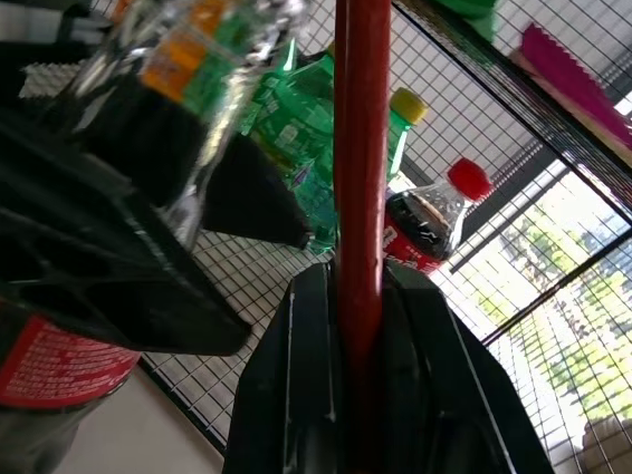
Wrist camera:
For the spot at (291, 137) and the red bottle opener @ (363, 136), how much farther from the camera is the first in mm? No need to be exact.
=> 259
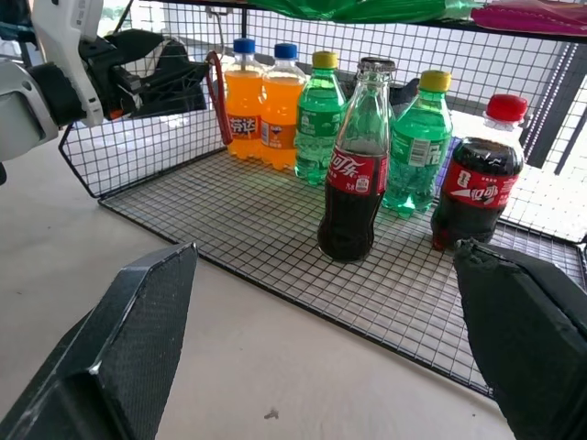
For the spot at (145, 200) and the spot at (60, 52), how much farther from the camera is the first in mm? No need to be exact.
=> 140
